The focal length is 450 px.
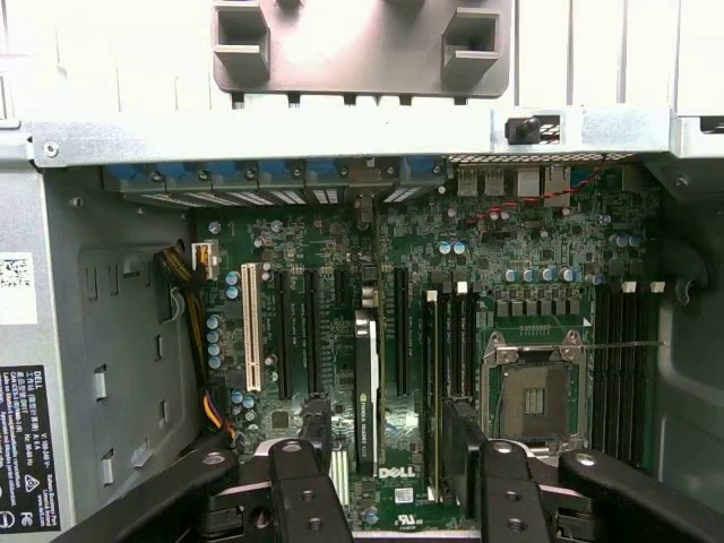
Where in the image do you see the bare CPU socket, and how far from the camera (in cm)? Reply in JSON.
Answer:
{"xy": [537, 396], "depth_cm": 31.9}

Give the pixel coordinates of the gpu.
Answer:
(364,390)

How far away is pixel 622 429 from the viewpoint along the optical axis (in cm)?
32.2

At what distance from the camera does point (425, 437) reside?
1.048 ft

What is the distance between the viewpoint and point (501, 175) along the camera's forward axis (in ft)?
0.954

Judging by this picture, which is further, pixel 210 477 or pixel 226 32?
pixel 226 32

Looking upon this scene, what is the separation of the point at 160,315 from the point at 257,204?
9.0 centimetres

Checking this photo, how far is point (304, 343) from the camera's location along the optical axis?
1.019 feet

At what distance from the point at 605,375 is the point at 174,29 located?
0.392m

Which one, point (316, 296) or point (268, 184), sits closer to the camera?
point (268, 184)

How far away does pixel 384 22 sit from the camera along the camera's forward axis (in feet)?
1.016

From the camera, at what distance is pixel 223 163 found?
0.587ft

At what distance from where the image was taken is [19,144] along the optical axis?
15.0 centimetres

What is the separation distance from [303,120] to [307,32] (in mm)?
196

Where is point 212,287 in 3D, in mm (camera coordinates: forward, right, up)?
(305, -102, -7)

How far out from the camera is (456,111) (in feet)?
0.505

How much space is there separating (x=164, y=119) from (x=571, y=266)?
0.275 meters

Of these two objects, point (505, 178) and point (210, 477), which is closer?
point (210, 477)

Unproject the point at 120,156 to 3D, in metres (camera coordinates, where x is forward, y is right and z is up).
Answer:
(0.150, -0.082, 0.041)
